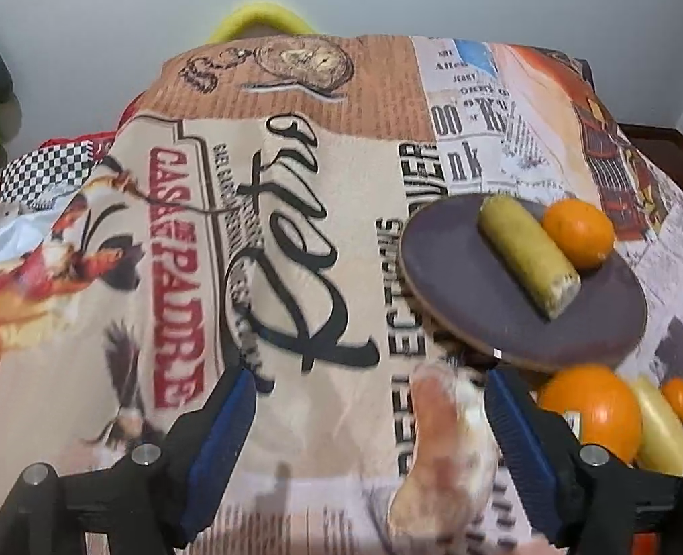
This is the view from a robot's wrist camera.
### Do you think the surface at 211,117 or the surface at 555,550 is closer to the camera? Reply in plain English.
the surface at 555,550

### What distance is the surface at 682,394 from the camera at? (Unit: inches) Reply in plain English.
It's 7.5 in away.

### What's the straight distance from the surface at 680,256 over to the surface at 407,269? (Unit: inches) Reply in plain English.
About 11.1 in.

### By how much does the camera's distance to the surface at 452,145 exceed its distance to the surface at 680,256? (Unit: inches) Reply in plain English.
The surface at 452,145 is farther by 4.4 in.

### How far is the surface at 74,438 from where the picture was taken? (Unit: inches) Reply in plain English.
The surface at 74,438 sits about 7.6 in away.

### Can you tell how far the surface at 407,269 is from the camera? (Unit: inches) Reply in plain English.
I'd say 10.3 in.

